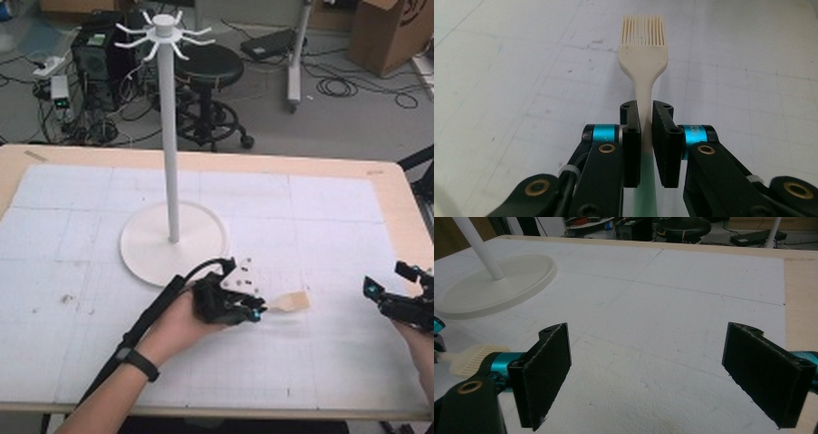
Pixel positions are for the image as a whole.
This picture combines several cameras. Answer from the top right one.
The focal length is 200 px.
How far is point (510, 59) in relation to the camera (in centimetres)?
18.8

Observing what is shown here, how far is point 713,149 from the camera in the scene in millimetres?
70

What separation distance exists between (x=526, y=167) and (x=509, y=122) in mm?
42

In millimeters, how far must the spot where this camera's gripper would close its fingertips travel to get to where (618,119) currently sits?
38

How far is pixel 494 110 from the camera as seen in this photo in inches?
6.27

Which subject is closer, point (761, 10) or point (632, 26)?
point (632, 26)

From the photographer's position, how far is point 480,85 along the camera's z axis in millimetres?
173

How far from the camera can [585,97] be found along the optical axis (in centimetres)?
16.1

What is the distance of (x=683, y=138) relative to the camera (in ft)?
0.253

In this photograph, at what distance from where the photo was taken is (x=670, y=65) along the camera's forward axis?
17.5 cm

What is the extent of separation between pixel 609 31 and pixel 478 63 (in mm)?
131

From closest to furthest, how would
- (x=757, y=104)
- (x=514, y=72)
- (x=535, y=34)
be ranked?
(x=757, y=104) → (x=514, y=72) → (x=535, y=34)

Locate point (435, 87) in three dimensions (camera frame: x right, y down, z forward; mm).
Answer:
(-170, -18, 174)

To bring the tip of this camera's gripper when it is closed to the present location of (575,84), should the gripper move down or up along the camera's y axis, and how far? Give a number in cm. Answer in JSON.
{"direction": "up", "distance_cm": 2.8}

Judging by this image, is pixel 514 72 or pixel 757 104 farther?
pixel 514 72

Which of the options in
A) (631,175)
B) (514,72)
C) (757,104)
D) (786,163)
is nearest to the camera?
(631,175)

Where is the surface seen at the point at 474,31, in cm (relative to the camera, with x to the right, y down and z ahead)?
(-16.6, -8.5, 21.3)

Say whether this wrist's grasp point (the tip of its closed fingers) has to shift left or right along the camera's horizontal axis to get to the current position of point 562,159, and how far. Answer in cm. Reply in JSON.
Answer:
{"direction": "left", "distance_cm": 5.3}

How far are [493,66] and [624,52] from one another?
139mm

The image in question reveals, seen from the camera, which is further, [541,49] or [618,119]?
[541,49]

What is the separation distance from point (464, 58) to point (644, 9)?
0.629 feet

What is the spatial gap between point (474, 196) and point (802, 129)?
0.228 meters

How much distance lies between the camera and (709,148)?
0.071 m

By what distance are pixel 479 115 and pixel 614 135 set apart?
13.7 centimetres

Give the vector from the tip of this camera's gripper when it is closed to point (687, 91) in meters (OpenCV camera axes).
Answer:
(0.040, -0.021, 0.046)

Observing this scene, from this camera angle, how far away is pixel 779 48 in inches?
7.12

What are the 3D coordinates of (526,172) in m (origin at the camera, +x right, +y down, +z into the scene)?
(-0.067, 0.044, 0.132)
